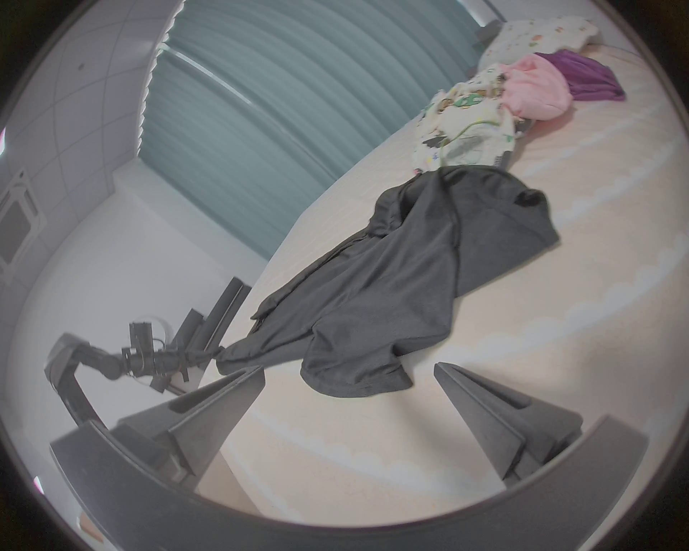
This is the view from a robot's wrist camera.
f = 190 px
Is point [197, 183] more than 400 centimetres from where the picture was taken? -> No
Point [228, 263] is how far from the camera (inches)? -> Approx. 86.2 inches
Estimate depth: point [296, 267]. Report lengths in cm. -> Approx. 51.7 centimetres
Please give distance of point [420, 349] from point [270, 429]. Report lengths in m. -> Approx. 0.205 metres
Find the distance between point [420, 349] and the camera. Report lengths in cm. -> Approx. 12.8 centimetres
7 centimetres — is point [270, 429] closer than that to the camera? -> No
